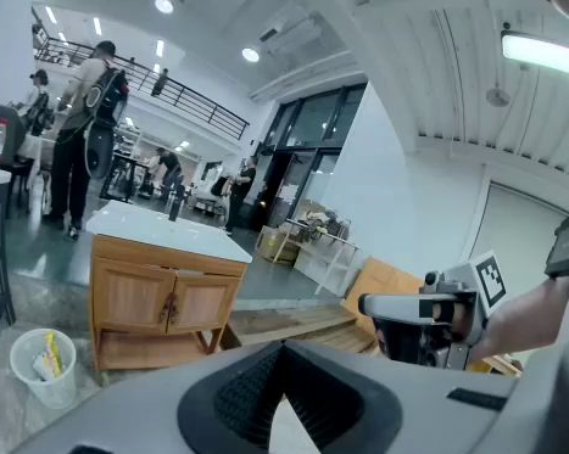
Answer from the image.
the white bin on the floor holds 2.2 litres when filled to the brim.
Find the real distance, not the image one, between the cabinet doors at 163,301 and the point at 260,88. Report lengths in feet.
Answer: 22.7
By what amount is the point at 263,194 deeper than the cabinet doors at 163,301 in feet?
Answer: 14.3
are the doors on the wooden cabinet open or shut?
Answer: the cabinet doors are shut.
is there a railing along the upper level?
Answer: yes, a dark one.
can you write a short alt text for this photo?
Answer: a tilted wide-angle view of a large indoor workspace with a small wooden cabinet, a bin and several people in the background.
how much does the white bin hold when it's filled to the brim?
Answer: it holds 2.2 litres.
